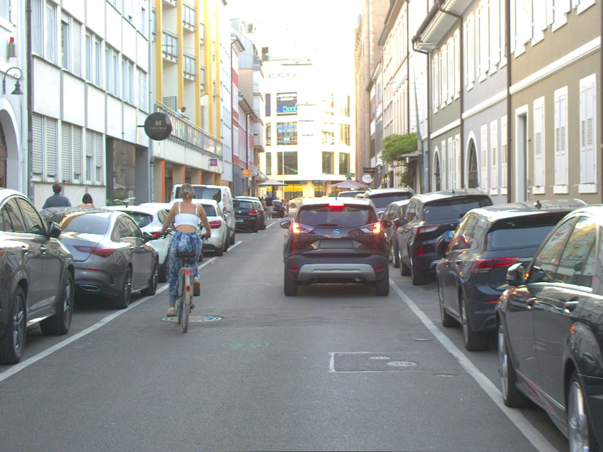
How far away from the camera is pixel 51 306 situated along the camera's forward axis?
44.9 feet

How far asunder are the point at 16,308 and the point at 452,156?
42662 millimetres

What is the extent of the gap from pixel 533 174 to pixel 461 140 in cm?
1631

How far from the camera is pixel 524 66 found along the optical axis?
3375cm

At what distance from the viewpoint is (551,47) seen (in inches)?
1170

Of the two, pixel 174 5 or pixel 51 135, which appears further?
pixel 174 5

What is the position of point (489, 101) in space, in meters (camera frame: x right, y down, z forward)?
(5.97, -3.94, 40.85)

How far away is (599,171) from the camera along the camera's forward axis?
24.4 m

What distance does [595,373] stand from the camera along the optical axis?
541cm

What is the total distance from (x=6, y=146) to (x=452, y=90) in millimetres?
29389

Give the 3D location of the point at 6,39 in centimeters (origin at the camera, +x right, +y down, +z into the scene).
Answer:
(-587, -369, 2577)

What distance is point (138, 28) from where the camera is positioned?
43.6 m

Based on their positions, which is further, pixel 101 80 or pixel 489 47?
pixel 489 47

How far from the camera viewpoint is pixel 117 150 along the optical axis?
39415 millimetres

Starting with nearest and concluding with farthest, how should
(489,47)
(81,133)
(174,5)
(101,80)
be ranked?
(81,133), (101,80), (489,47), (174,5)

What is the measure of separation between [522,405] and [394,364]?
10.1ft

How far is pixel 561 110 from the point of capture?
1124 inches

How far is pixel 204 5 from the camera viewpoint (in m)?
73.1

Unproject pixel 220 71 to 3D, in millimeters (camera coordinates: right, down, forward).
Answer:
(-4946, -9443, 79256)

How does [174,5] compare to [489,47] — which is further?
[174,5]

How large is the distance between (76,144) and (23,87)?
577 cm

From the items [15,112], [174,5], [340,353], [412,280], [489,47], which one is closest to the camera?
[340,353]

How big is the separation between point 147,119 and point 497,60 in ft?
42.8
